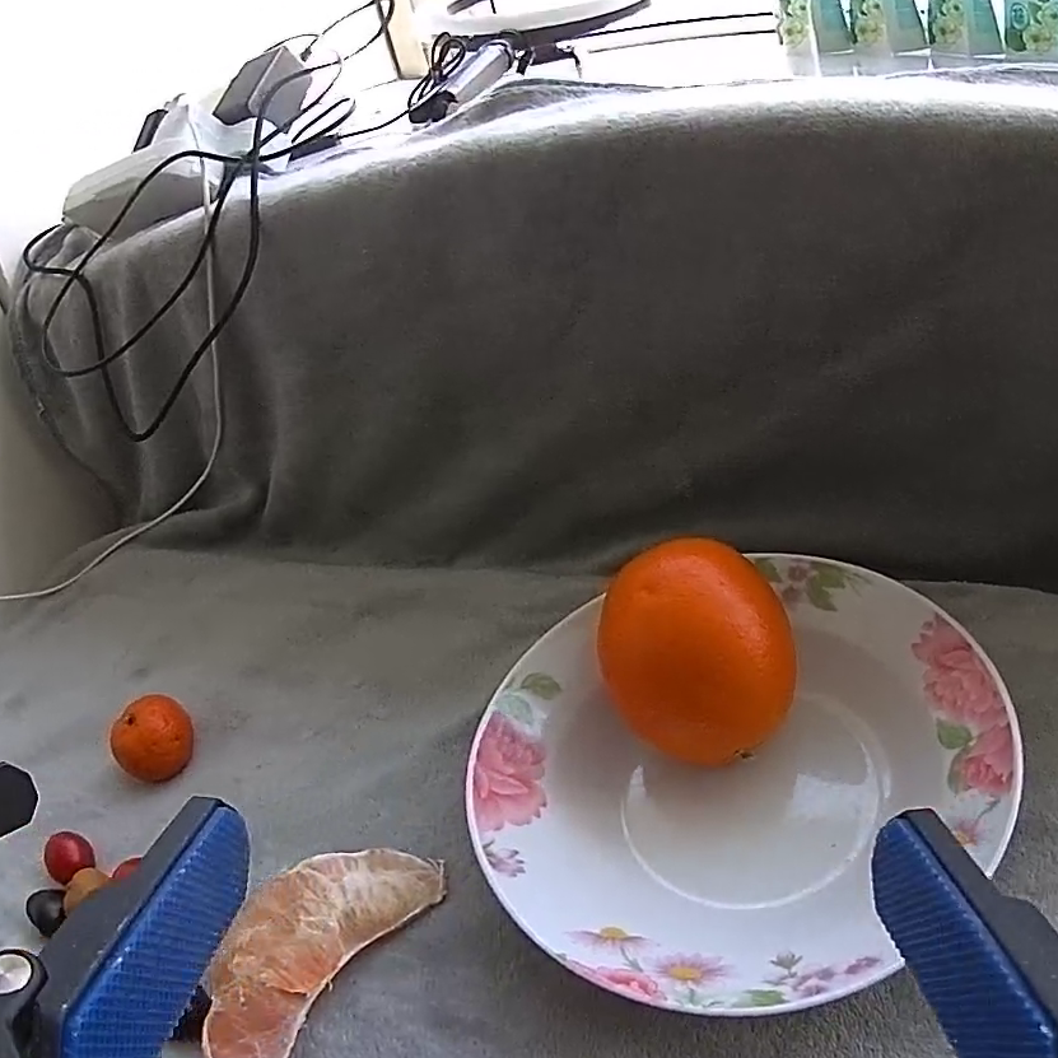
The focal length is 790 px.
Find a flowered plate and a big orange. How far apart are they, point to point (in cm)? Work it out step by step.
Flowered plate: at (956, 666), depth ≈ 24.3 cm
Big orange: at (695, 649), depth ≈ 23.9 cm
Difference in the image plane ≈ 9.4 cm
Depth difference = 24.3 − 23.9 = 0.4 cm
Straight-line distance = √(difference in the image plane² + depth difference²) = √(9.4² + 0.4²) = 9.4 cm
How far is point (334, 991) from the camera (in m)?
0.23
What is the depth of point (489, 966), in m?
0.23
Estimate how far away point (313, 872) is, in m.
0.25
